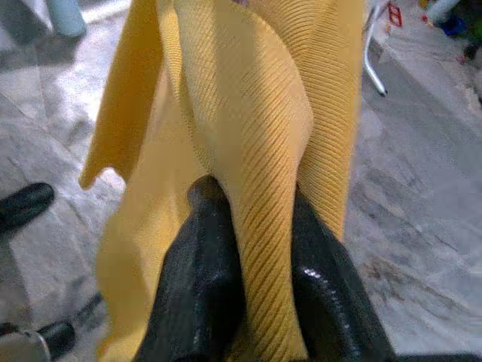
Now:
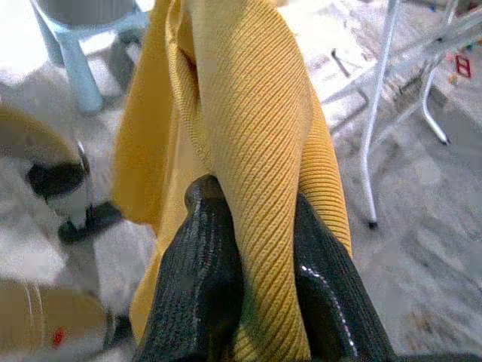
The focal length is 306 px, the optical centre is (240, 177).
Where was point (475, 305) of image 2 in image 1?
[413, 246]
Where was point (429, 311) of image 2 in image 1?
[377, 258]
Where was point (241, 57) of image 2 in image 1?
moved
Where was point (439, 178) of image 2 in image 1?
[380, 129]
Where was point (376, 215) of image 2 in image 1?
hidden
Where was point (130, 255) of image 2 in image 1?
[61, 250]
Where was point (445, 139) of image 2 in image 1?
[383, 91]
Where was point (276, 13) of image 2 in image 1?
moved
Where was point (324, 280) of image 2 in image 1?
on the gripper
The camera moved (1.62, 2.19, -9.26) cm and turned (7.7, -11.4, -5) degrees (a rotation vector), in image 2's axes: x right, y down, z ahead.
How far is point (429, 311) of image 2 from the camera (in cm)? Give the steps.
In image 1: (377, 258)
Lens distortion: small
Without the rotation = (377, 258) rotated by (-7.7, 11.4, 5) degrees = (457, 334)
Shift in x = 457 − 429 = 28 px
Pixels from centre = 457 − 240 = 217 px
Depth = (focal length × move right − pixels from centre × move ahead) / shift = (306 × 1.62 − 217 × (-9.26)) / 28 = (495.72 − (-2009.42)) / 28 = 2505.14 / 28 = 89.5 cm
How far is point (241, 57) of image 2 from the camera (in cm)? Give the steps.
In image 1: it moved, so can't triangulate
Estimated depth ≈ 6.9 cm
